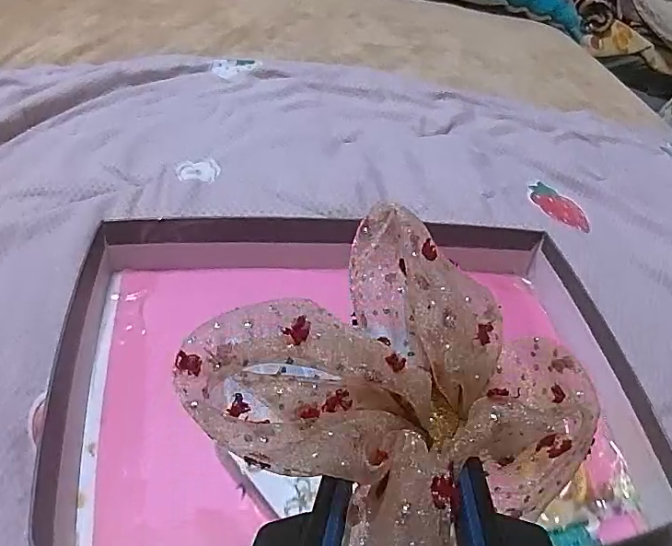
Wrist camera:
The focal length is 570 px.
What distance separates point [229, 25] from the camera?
Looks like 76.4 centimetres.

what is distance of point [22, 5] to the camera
Estimated at 84.3 centimetres.

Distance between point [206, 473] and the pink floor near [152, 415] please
Around 4.4 centimetres.

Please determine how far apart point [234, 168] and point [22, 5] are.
Around 76.7 centimetres.

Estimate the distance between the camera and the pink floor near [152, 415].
About 27.3 centimetres.

